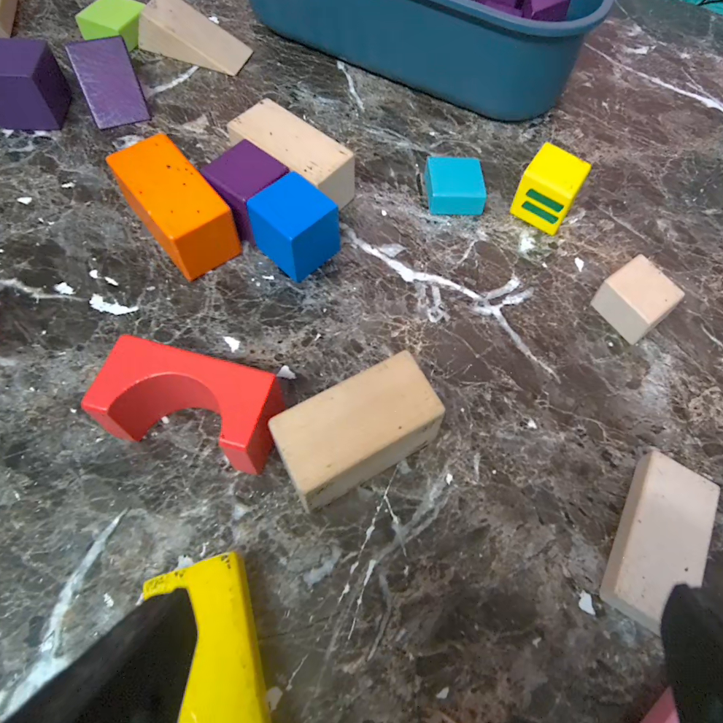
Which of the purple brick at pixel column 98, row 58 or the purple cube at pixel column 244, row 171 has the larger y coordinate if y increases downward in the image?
the purple cube

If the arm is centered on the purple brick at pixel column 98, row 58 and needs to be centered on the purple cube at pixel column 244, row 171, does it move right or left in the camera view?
right

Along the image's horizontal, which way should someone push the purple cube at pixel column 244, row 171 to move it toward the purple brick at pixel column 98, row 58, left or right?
left

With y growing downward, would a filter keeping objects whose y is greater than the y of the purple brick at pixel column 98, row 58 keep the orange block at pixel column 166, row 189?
yes

